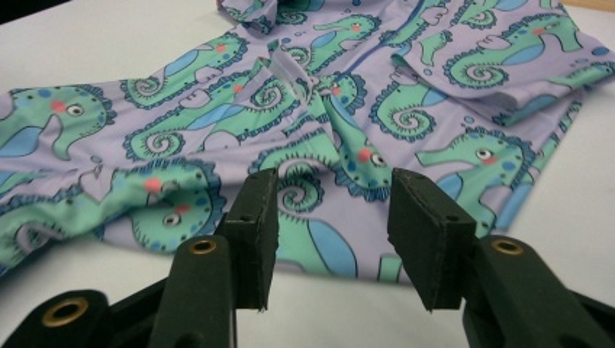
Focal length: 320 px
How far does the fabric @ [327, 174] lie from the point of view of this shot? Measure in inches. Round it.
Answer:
7 in.
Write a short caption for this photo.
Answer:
A robot gripper reaches toward a crumpled lavender cloth printed with green seahorses.
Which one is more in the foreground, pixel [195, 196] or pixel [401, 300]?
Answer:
Pixel [401, 300].
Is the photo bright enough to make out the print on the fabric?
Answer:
Yes, there is enough light to see the printed pattern clearly.
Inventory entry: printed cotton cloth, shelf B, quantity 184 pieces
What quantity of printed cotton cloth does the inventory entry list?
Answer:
The entry lists 184 pieces of printed cotton cloth.
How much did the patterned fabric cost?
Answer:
Can't tell from the photo.
